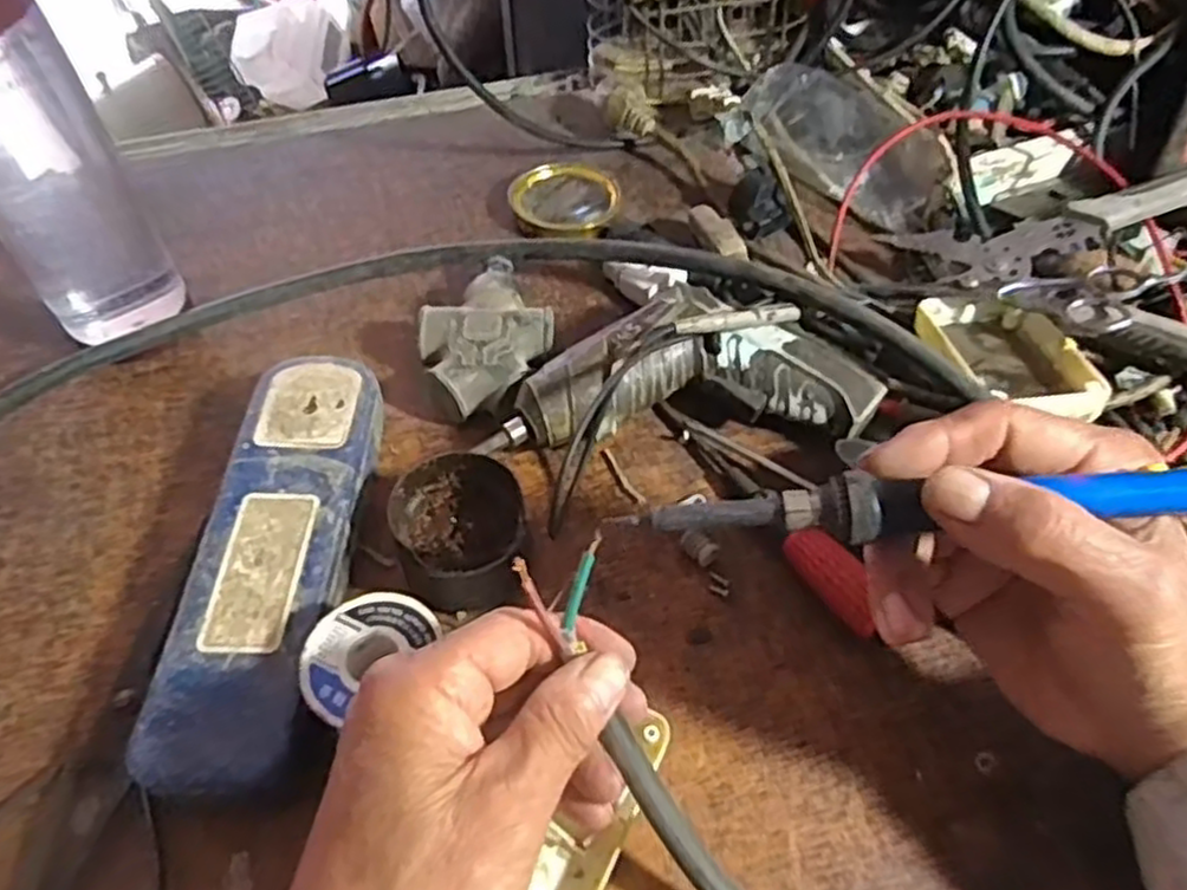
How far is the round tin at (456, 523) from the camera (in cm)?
36.5
